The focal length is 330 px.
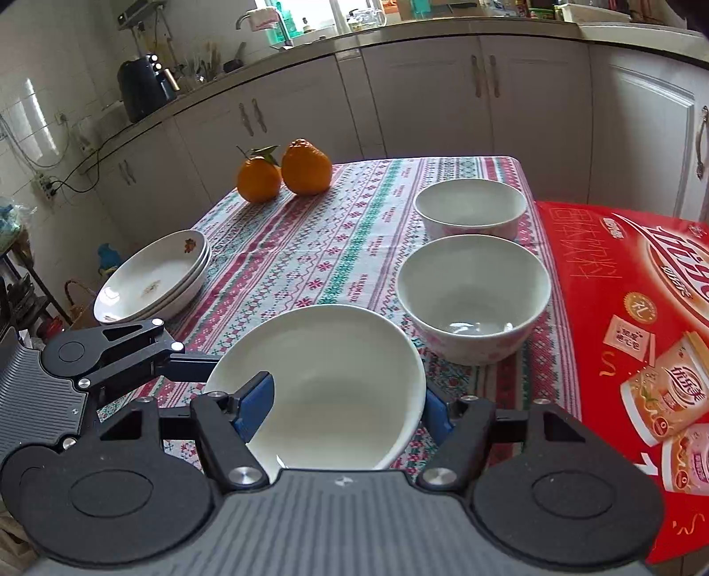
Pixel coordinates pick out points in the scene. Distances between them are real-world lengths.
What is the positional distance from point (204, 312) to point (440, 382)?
0.26m

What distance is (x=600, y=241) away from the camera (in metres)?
0.28

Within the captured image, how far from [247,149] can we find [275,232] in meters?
0.94

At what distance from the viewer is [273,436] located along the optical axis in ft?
0.49

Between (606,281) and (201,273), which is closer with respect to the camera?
(606,281)

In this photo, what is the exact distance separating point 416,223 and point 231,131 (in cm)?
109.3

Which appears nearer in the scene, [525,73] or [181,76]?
[525,73]

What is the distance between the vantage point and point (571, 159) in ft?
2.82

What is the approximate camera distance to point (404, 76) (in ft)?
2.81

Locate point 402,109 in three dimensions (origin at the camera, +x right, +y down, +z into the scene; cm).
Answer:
(19.6, -64.3, 94.1)

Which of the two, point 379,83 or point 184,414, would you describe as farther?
point 379,83

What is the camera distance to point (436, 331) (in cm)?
18.4

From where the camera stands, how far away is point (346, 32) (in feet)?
3.54

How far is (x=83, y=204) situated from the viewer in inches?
55.69

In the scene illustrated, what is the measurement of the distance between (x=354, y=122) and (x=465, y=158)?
659mm

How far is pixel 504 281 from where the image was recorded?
9.16 inches

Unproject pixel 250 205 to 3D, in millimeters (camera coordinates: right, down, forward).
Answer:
(-166, -176, 557)

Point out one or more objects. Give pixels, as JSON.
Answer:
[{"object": "red printed box", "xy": [642, 319]}]
